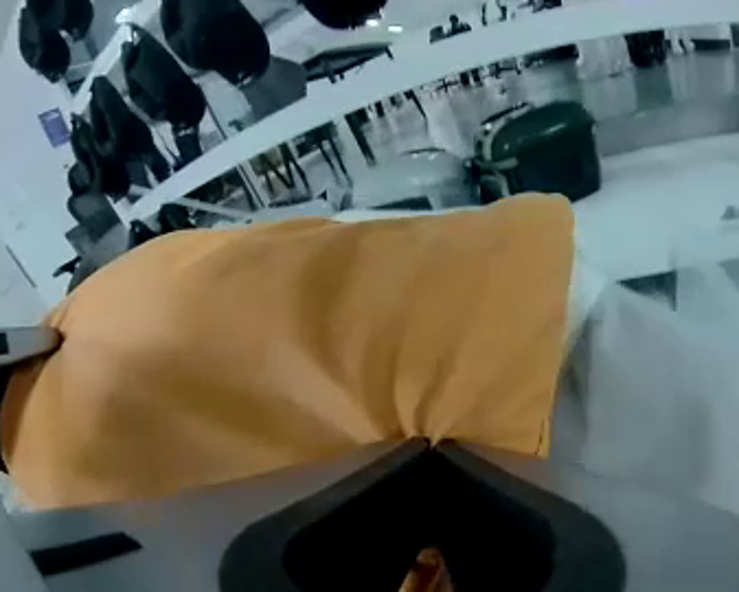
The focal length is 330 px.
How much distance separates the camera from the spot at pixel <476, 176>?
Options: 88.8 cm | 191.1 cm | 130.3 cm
88.8 cm
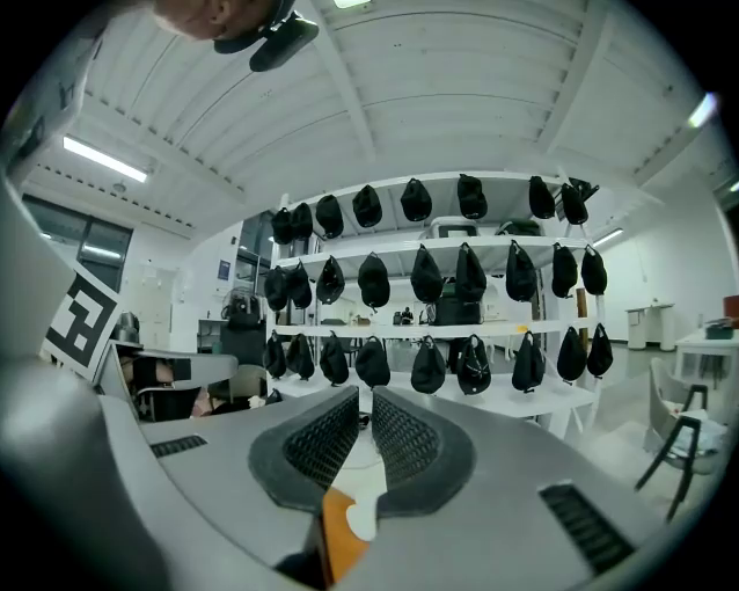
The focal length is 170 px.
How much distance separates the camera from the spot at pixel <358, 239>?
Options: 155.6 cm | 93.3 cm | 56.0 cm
155.6 cm
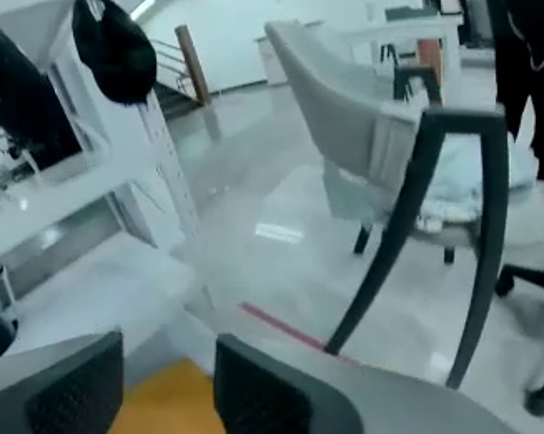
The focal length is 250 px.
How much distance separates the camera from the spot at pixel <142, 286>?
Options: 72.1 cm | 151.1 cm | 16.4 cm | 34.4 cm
72.1 cm
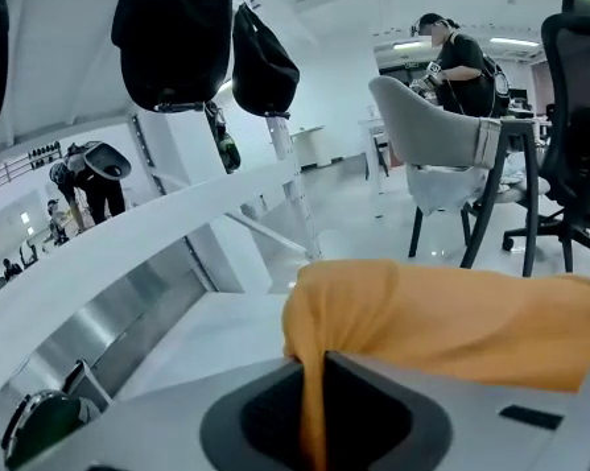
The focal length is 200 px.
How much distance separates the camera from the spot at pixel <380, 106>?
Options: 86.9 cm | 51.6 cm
51.6 cm
